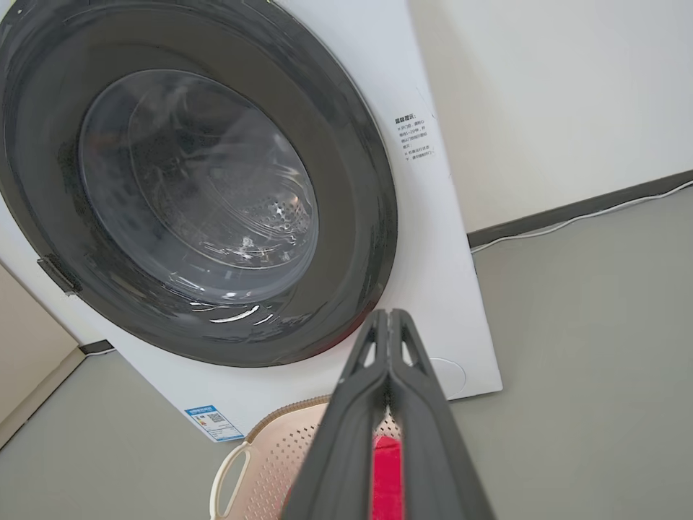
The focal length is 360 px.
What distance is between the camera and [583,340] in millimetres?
605

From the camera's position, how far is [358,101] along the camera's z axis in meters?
0.341

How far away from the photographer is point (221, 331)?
0.545 meters

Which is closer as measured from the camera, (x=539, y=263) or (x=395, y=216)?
(x=395, y=216)

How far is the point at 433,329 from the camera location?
53.6 cm

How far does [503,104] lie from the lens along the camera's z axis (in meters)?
0.755

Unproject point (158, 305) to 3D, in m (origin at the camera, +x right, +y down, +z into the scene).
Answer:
(-0.273, 0.068, 0.546)

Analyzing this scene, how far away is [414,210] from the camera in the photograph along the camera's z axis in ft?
1.430

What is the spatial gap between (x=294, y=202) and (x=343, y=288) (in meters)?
0.128

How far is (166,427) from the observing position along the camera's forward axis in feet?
2.913

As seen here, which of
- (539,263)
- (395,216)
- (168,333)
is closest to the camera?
(395,216)

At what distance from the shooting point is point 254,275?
0.534 meters

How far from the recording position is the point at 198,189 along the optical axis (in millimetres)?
490

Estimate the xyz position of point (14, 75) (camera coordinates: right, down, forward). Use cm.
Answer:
(-33.9, -18.9, 37.7)

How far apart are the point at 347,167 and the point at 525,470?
0.490 m

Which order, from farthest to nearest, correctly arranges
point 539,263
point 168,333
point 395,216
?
point 539,263 → point 168,333 → point 395,216

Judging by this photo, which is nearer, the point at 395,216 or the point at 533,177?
the point at 395,216

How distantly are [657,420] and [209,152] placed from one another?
0.712 metres

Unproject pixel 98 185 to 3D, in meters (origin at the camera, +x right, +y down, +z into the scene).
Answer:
(-0.313, -0.095, 0.476)

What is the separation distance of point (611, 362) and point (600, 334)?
0.063 metres

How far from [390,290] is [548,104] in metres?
0.606

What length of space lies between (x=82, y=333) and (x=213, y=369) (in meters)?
0.858

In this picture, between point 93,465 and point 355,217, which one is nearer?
point 355,217
